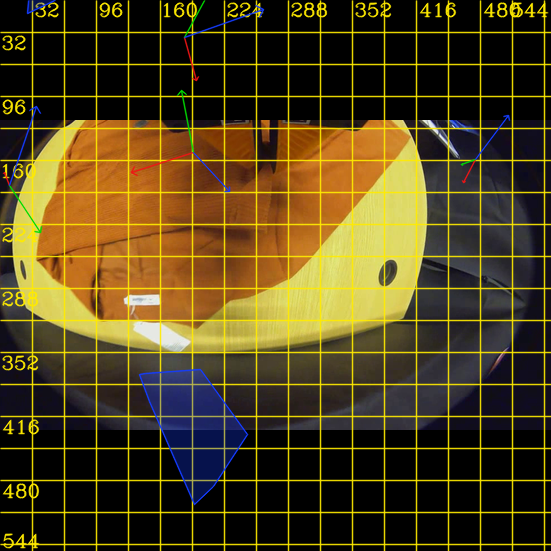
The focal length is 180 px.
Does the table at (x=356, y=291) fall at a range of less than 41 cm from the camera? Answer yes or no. yes
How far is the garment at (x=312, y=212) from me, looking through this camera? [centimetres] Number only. 21
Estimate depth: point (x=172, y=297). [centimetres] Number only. 21
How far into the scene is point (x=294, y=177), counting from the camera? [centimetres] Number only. 19
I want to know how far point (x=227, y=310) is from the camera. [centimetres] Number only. 24
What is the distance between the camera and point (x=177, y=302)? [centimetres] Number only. 21
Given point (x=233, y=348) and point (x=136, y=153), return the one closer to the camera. point (x=136, y=153)
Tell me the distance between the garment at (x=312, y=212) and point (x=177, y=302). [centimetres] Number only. 22
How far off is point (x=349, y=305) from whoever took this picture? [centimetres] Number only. 30
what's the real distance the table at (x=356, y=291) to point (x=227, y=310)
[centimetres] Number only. 22
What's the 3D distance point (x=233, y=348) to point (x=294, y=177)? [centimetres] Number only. 30
